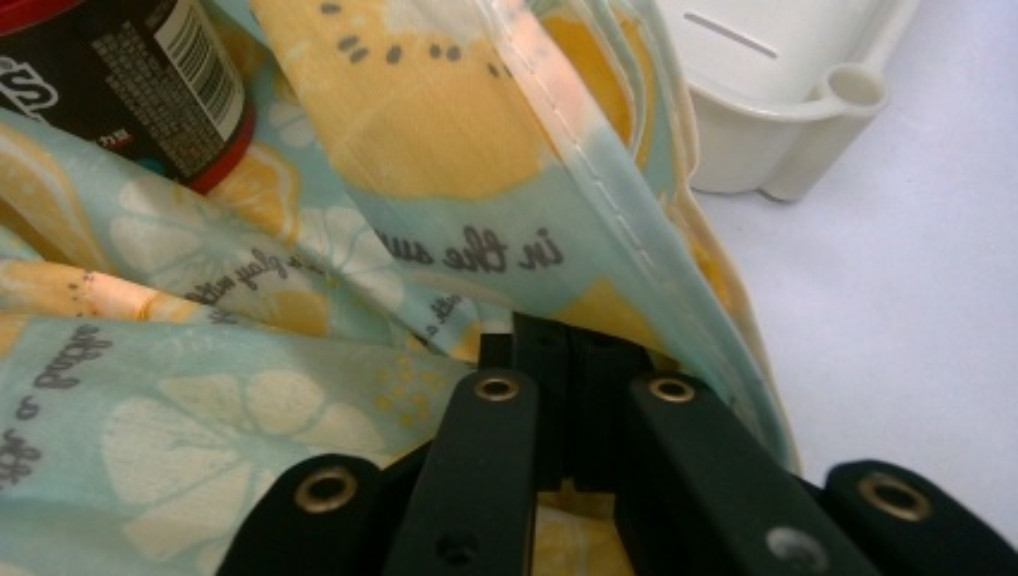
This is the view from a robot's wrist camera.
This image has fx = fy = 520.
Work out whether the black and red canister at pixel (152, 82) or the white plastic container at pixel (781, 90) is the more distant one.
That's the white plastic container.
